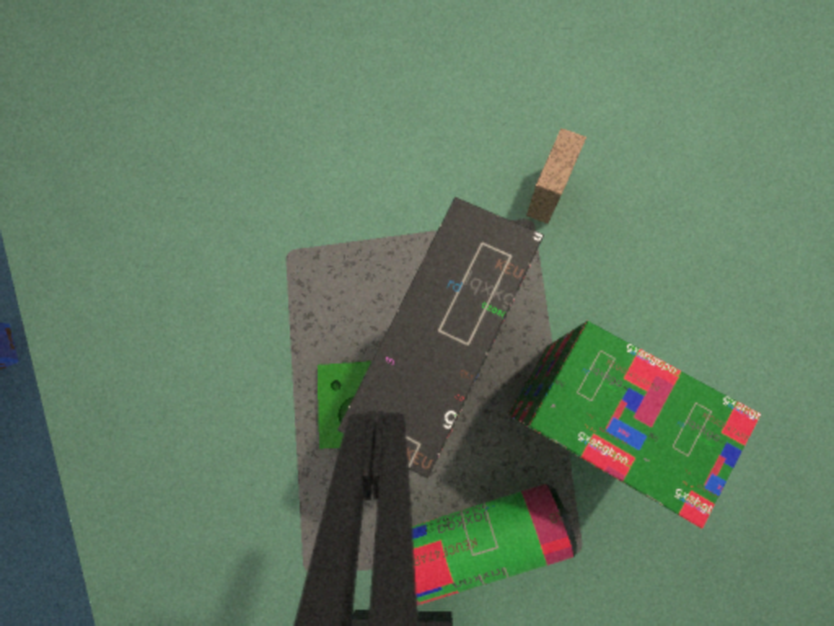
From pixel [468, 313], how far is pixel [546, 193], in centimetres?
19.0 cm
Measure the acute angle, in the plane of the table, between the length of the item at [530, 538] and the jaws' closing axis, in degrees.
17°
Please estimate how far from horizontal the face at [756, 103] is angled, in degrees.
0°
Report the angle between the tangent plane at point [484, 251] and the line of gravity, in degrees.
90°
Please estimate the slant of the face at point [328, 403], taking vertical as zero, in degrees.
90°
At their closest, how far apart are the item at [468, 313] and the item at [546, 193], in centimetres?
8.0 cm
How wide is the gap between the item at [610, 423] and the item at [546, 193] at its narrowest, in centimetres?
10.8 cm
